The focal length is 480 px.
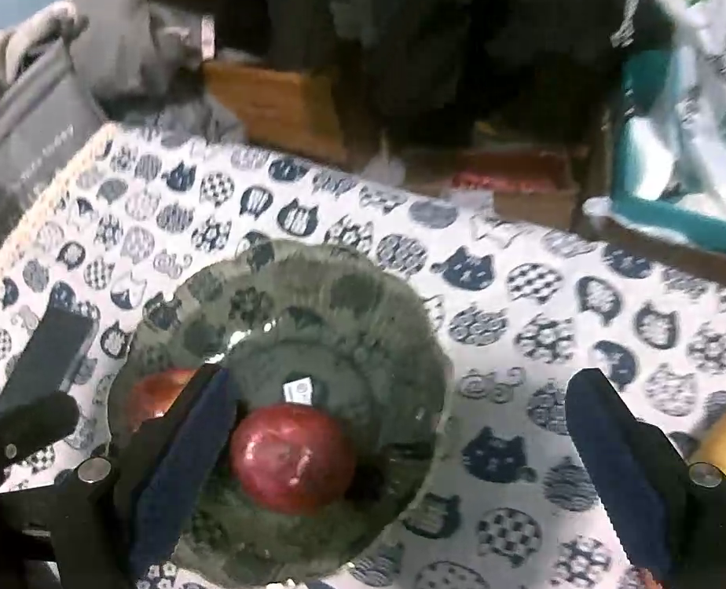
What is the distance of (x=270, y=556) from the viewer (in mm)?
289

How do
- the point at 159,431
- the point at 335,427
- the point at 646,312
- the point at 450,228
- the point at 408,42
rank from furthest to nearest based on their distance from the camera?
the point at 408,42, the point at 450,228, the point at 646,312, the point at 335,427, the point at 159,431

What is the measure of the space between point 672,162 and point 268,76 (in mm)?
688

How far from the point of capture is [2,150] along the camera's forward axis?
465 millimetres

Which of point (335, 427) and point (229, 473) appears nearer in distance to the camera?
point (335, 427)

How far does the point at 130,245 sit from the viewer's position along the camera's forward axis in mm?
453

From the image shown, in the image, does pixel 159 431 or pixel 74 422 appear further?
pixel 74 422

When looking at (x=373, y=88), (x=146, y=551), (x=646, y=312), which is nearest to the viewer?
(x=146, y=551)

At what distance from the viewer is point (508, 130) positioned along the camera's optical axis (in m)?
0.761

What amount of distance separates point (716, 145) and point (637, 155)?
3.74 inches

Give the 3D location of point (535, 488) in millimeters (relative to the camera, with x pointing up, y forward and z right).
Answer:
(-121, 266, 102)

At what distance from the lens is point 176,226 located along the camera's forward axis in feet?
1.473

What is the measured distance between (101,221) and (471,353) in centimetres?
40.6

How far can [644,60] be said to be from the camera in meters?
0.464

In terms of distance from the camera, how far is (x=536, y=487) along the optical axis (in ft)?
0.875

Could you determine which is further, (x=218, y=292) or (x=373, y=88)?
(x=373, y=88)

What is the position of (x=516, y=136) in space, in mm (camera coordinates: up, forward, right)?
(261, 747, 254)

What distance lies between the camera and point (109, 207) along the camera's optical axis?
472mm

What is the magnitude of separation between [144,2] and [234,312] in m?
0.678

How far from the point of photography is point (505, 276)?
1.154 feet

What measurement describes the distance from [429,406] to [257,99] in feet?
2.502

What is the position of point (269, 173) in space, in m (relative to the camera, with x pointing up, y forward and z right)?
(0.112, 0.442, -0.089)

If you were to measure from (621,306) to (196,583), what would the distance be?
355 millimetres
